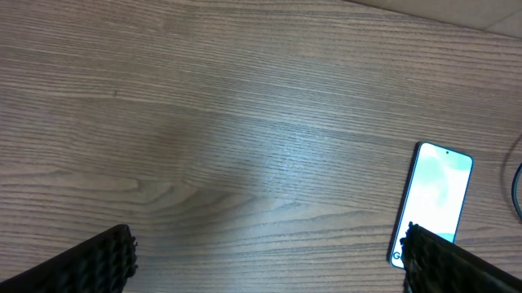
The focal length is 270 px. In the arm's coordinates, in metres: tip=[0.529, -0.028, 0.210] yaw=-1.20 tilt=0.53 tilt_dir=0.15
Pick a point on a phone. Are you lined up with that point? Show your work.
Phone: pixel (441, 167)
Spot straight below the gripper: (236, 185)
Gap right in the picture ≈ 0.253 m
Gap up in the picture ≈ 0.024 m
Picture right, in the arm's axes = (cos(yaw), sin(yaw)) = (cos(-1.20), sin(-1.20)) = (0.362, -0.932)
Picture up, in the arm's axes = (-sin(yaw), cos(yaw)) = (0.932, 0.362)
Move = gap right * picture right + gap up * picture up = 0.253 * (0.362, -0.932) + 0.024 * (0.932, 0.362) = (0.114, -0.227) m
Target = tip + move = (0.529, -0.028) + (0.114, -0.227) = (0.643, -0.255) m
Length of the move = sqrt(0.114^2 + (-0.227)^2) = 0.254 m
Lined up (within 0.02 m)? 0.254 >= 0.02, so no
